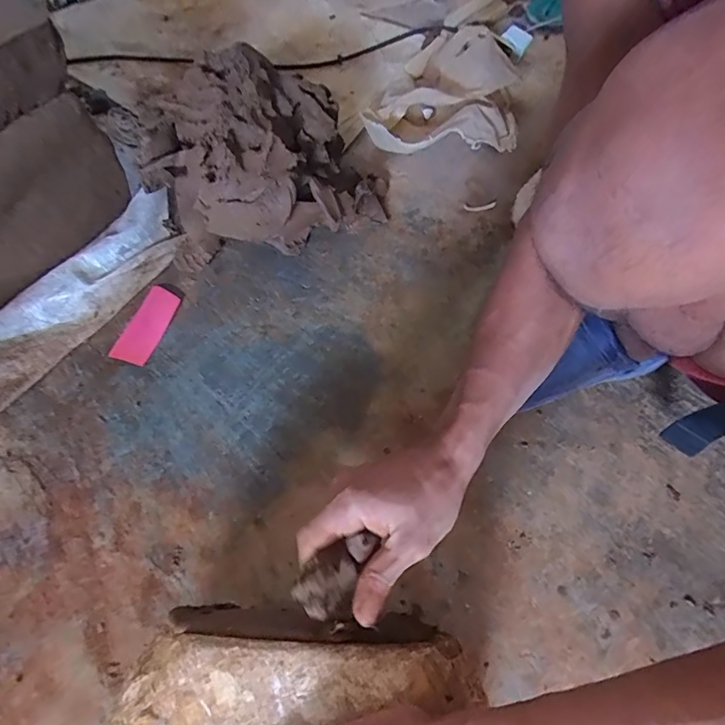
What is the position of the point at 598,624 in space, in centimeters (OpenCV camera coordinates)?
(22.6, 25.1, 43.5)

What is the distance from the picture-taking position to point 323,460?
0.502 meters

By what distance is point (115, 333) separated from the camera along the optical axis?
1.845 feet

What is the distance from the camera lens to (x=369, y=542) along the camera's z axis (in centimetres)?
33.9

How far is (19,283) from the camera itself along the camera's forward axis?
0.566 m

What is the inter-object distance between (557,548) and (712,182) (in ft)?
1.374

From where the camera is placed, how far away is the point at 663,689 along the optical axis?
24.0 centimetres

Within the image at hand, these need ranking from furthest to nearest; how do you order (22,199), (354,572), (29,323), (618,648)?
(29,323) > (22,199) > (618,648) > (354,572)

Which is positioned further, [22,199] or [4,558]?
[22,199]

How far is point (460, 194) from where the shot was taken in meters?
0.670

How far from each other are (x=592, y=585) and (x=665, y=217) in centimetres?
42.5

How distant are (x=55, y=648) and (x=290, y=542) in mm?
231

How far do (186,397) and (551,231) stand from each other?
455mm

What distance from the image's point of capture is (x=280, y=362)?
556mm

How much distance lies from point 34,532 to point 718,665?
0.568 metres

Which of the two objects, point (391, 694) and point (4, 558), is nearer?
point (391, 694)

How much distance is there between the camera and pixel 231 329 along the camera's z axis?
572 millimetres

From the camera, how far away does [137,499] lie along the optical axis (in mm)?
479

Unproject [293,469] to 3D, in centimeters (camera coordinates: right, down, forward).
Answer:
(-7.6, 11.7, 49.7)

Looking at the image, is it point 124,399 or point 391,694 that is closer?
point 391,694

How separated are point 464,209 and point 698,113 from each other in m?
0.542

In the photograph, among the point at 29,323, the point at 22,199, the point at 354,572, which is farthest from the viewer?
the point at 29,323

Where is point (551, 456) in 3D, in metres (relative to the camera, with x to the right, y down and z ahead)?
(0.211, 0.106, 0.508)
